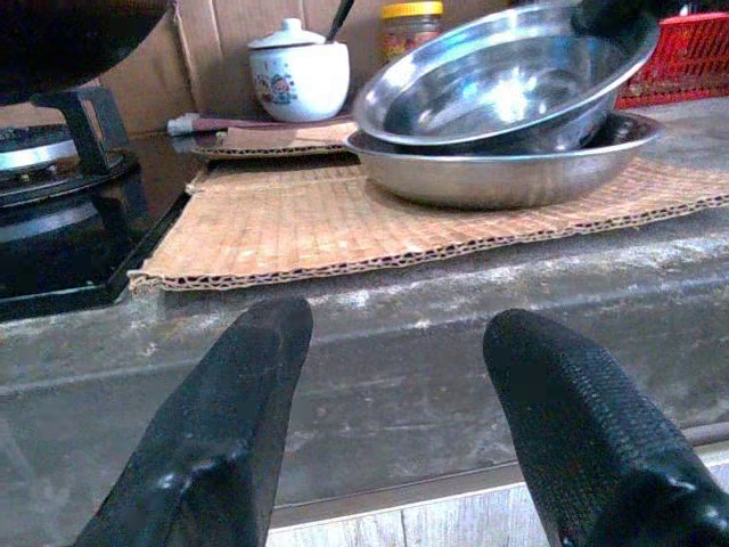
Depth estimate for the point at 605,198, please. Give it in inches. 8.4 in.
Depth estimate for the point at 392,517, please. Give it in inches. 7.7 in.
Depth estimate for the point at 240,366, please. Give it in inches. 2.8 in.
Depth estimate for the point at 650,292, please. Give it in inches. 6.3 in.
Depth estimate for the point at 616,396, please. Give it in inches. 2.5 in.
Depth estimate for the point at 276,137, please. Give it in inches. 16.0 in.
